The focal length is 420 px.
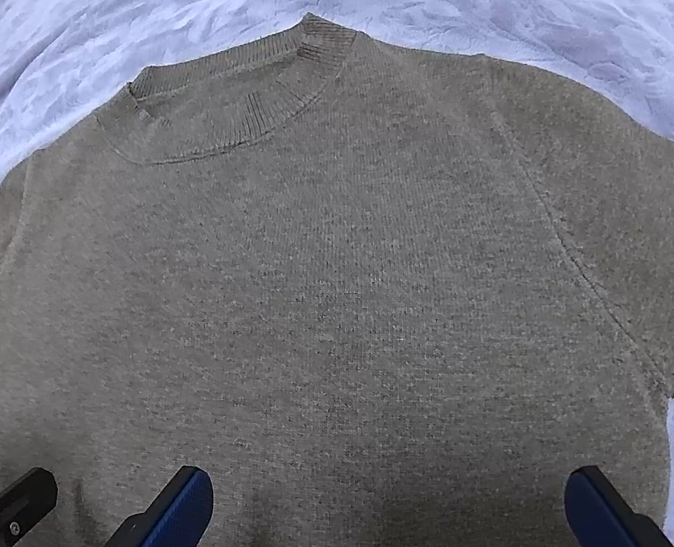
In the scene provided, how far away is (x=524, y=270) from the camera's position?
137 mm

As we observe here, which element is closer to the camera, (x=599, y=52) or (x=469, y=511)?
(x=469, y=511)

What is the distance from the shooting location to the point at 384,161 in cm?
16.4

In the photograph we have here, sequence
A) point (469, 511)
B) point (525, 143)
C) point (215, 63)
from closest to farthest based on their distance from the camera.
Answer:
1. point (469, 511)
2. point (525, 143)
3. point (215, 63)

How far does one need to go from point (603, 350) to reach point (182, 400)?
0.15 meters

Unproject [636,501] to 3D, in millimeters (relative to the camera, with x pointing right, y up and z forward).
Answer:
(96, -71, 95)

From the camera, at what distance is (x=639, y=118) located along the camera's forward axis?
0.16 m

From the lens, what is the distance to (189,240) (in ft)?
0.55

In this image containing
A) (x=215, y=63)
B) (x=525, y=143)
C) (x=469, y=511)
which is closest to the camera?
(x=469, y=511)

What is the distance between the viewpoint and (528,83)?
171mm

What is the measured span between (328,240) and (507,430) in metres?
0.09

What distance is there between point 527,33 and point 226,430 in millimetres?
234

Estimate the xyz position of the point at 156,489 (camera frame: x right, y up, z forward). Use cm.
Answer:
(-6.8, -7.4, 12.7)

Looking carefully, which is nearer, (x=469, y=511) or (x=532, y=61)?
(x=469, y=511)

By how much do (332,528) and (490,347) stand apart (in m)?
0.08

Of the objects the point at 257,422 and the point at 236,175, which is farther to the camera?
the point at 236,175

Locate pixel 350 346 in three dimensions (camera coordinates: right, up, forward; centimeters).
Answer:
(0.4, -2.4, 13.7)

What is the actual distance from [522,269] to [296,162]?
3.92 inches

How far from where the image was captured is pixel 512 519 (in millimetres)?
105

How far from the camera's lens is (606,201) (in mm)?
142

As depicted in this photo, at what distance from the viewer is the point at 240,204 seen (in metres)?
0.17

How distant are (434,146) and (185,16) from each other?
0.22 meters

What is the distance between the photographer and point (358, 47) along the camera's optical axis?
0.18m
